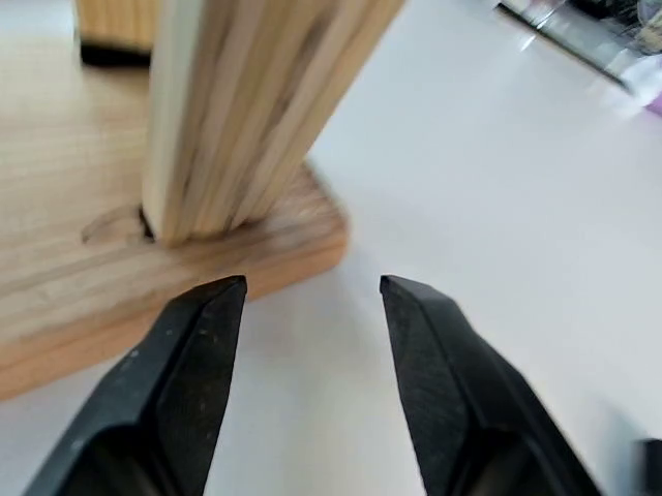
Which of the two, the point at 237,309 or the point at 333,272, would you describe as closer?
the point at 237,309

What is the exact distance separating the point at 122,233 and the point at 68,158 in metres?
0.04

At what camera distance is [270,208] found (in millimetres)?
121

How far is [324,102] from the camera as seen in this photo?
0.278 feet

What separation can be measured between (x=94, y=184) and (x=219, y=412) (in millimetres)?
89

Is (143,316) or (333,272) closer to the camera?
(143,316)

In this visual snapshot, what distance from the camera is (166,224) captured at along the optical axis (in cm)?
10.0

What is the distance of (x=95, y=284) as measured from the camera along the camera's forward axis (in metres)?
0.09

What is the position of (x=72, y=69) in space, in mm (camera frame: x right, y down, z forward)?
(-110, -85, 135)

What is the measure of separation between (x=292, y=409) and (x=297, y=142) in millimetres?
82

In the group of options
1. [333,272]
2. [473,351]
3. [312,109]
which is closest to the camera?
[473,351]

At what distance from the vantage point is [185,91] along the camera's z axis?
6.6 cm

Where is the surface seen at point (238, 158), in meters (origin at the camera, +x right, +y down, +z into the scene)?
(-0.024, -0.030, 0.088)

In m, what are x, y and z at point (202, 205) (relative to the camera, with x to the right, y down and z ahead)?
(-0.039, -0.019, 0.099)

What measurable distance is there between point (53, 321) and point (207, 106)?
0.223 ft

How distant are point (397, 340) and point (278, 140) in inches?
2.57

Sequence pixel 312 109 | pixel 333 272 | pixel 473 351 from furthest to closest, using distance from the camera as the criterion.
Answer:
pixel 333 272 > pixel 312 109 > pixel 473 351

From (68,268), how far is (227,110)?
0.07 m

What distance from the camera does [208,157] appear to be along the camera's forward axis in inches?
3.27

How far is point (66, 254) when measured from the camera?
92mm

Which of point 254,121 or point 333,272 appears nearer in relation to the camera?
point 254,121

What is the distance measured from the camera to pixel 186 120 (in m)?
0.07

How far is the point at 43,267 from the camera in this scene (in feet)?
0.29
